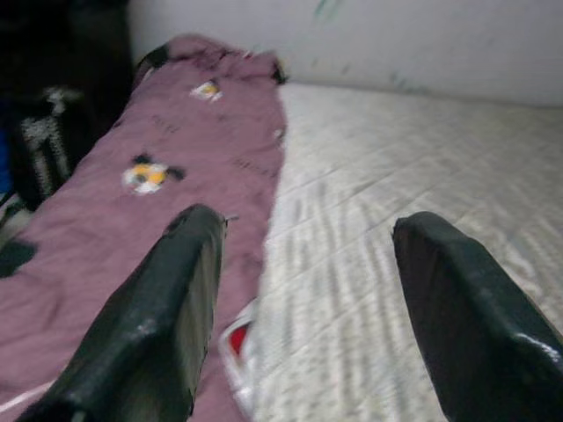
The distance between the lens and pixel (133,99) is 1.048 meters.
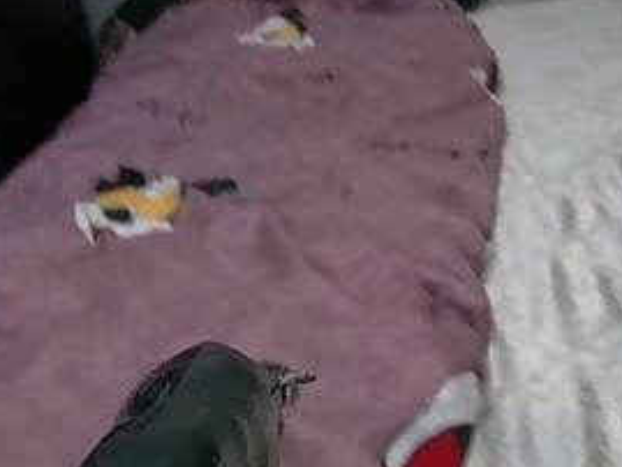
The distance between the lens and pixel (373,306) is 0.462 meters.
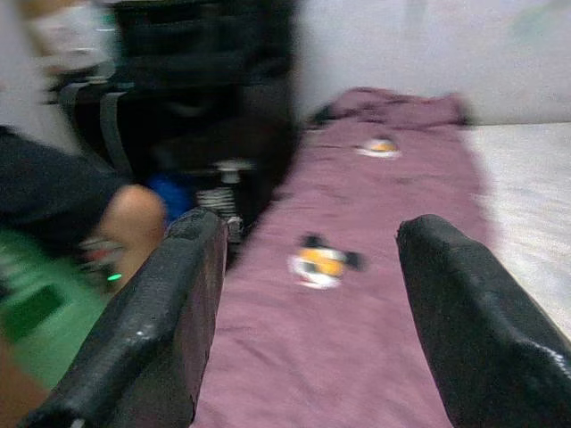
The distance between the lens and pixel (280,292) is 0.566 meters.
